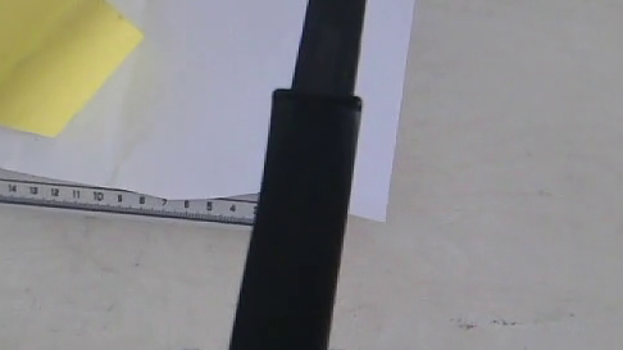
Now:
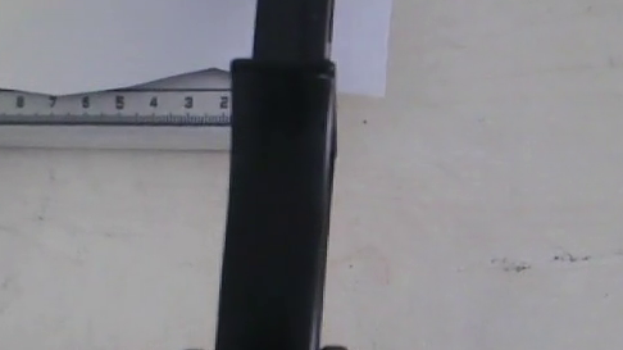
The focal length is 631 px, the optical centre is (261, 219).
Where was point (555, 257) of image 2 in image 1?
[493, 320]
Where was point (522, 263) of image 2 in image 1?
[471, 323]
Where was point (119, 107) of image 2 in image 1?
[209, 209]
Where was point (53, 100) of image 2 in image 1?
[164, 201]
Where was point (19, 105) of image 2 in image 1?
[141, 202]
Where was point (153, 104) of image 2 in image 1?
[232, 209]
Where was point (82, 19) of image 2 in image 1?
[187, 150]
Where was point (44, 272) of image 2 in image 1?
[138, 303]
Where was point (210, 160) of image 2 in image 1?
hidden
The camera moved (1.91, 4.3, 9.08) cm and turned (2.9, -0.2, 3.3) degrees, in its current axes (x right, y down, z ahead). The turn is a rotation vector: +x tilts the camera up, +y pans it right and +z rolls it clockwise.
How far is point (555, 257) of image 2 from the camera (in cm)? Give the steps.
Match in image 1: (493, 320)
Lens distortion: small
With the camera's turn undone = (493, 320) rotated by (-2.9, 0.2, -3.3) degrees = (504, 339)
Disparity in y = 339 - 257 = 82 px
Pixels from centre = 339 - 219 = 120 px
Depth = (focal length × move down - pixels from centre × move ahead) / disparity = (631 × 4.3 - 120 × 9.08) / 82 = (2713.3 - 1089.6) / 82 = 1623.7 / 82 = 19.8 cm
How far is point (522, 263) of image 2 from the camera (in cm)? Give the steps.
Match in image 1: (471, 323)
Lens distortion: small
With the camera's turn undone = (471, 323) rotated by (-2.9, 0.2, -3.3) degrees = (482, 344)
Disparity in y = 344 - 263 = 81 px
Pixels from centre = 344 - 219 = 125 px
Depth = (focal length × move down - pixels from centre × move ahead) / disparity = (631 × 4.3 - 125 × 9.08) / 81 = (2713.3 - 1135) / 81 = 1578.3 / 81 = 19.5 cm
